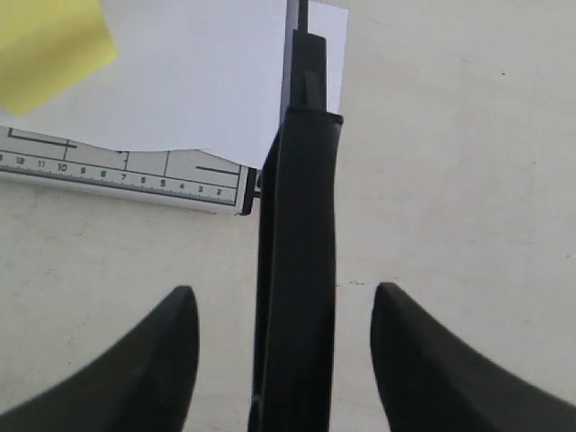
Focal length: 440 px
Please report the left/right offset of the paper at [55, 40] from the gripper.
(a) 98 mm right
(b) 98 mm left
(b) 98 mm left

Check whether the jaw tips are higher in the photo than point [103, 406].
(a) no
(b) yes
(b) yes

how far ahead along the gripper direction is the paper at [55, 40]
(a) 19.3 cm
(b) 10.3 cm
(b) 10.3 cm

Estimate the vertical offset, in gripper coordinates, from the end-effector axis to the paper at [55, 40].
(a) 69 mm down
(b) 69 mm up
(b) 69 mm up

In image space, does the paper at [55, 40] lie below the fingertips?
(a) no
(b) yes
(a) no

